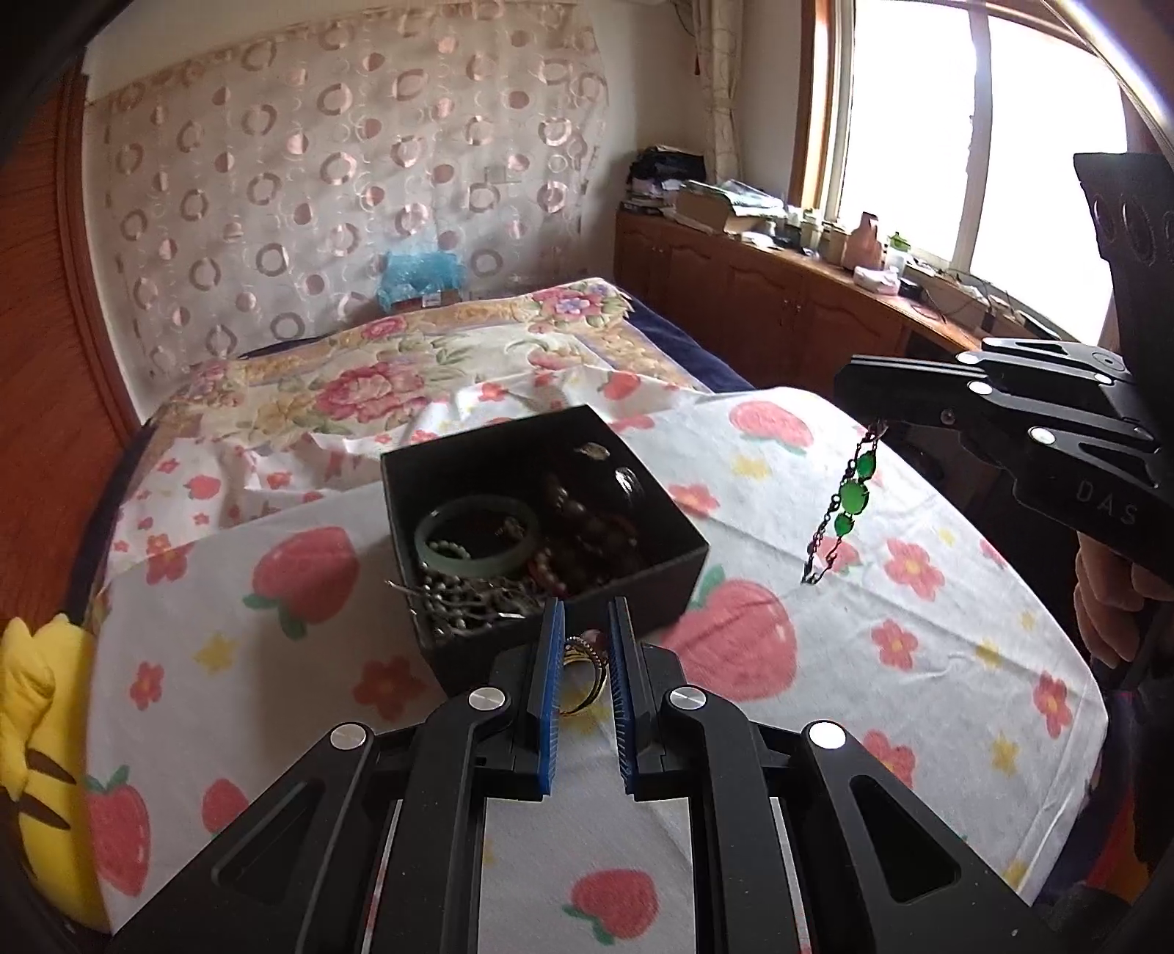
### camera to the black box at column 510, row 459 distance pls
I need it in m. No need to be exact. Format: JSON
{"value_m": 0.26}

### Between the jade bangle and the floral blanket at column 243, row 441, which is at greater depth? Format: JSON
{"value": "floral blanket"}

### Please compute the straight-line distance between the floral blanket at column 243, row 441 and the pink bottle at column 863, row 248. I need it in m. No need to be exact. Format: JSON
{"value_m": 1.86}

